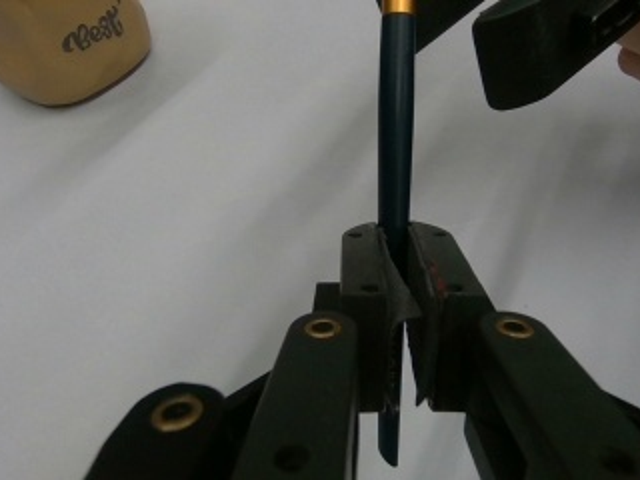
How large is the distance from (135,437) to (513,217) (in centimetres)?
19.5

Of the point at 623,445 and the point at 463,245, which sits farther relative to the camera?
the point at 463,245

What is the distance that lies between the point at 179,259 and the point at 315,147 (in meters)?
0.089

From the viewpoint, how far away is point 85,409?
0.537ft

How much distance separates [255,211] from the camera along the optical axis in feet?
0.685

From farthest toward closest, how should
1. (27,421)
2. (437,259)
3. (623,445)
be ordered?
(27,421) > (437,259) > (623,445)

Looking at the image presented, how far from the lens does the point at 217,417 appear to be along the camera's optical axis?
0.057 metres

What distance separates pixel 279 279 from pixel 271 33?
0.176 meters

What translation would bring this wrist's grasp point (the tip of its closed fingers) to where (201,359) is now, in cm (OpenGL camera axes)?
(-6.4, -3.9, -6.0)

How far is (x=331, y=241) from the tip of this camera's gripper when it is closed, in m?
0.088

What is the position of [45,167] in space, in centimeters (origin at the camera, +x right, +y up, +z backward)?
(-13.6, 3.6, -22.4)

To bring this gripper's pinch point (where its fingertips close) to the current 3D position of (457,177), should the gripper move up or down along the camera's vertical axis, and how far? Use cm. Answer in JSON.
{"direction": "up", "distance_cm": 4.0}

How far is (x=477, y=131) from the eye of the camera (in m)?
0.236

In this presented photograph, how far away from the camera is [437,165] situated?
223 millimetres

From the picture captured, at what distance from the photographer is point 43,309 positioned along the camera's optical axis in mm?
184

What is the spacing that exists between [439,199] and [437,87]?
3.31 inches

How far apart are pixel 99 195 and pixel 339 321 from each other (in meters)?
0.183

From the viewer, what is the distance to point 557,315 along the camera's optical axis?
179 mm

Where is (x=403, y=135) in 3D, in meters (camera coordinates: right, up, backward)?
(0.016, 0.020, -0.083)

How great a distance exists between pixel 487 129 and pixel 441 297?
0.191m

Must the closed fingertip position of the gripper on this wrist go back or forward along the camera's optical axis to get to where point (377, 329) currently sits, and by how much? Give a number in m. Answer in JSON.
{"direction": "back", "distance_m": 0.038}

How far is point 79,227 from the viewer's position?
205 mm

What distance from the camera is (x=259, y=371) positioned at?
169mm

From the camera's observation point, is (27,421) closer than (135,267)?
Yes

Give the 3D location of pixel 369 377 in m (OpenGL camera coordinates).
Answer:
(0.009, -0.024, -0.077)

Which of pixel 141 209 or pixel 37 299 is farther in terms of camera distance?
pixel 141 209

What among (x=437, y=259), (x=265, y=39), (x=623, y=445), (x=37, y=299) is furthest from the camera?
(x=265, y=39)
